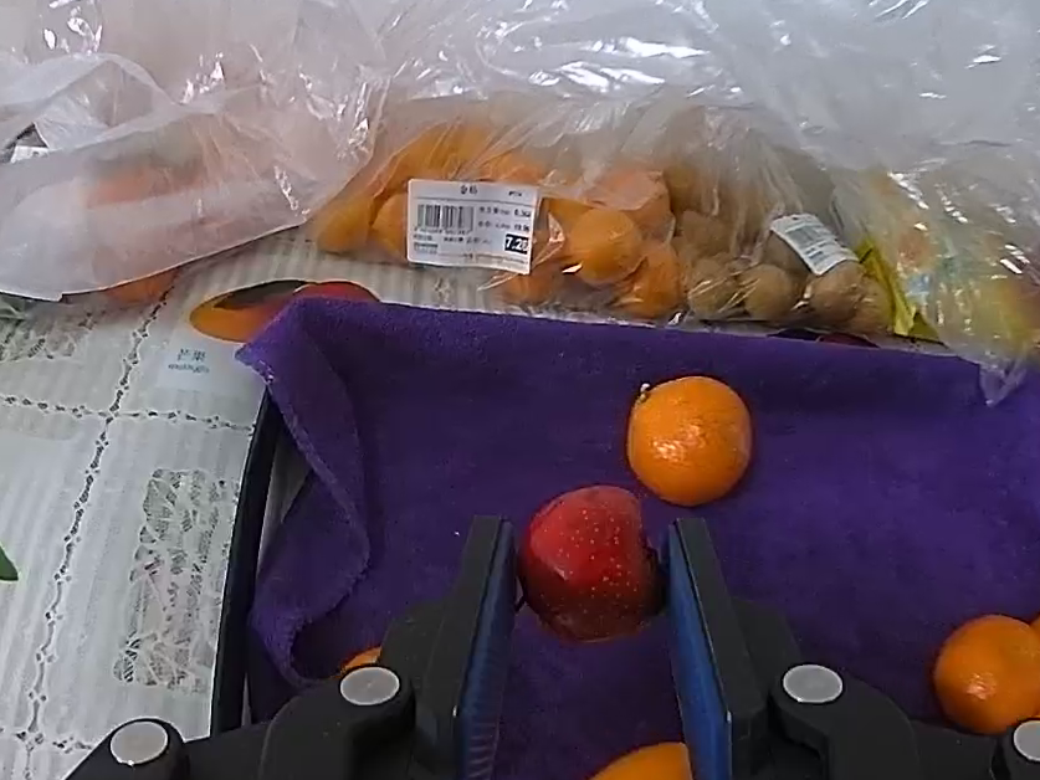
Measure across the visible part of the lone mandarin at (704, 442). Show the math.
True size ≈ 4.2 cm
Opposite edges: (625, 442), (753, 442)
Size in the image = 753 − 625 = 128 px
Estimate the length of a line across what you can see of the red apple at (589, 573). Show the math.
True size ≈ 2.3 cm
Opposite edges: (569, 490), (606, 638)
Size in the image = √((606 − 569)² + (638 − 490)²) = 153 px
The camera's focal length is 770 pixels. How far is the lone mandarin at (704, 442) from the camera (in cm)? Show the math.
Depth = focal length × true size / size in the image = 770 × 4.2 / 128 = 25.3 cm
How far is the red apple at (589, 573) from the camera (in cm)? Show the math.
Depth = focal length × true size / size in the image = 770 × 2.3 / 153 = 11.6 cm
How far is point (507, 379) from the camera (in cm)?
26.8
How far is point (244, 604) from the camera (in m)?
0.17
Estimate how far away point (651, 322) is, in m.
0.34
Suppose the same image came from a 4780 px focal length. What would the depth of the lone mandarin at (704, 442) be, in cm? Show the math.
Depth = focal length × true size / size in the image = 4780 × 4.2 / 128 = 156.8 cm
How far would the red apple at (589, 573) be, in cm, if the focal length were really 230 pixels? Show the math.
Depth = focal length × true size / size in the image = 230 × 2.3 / 153 = 3.5 cm
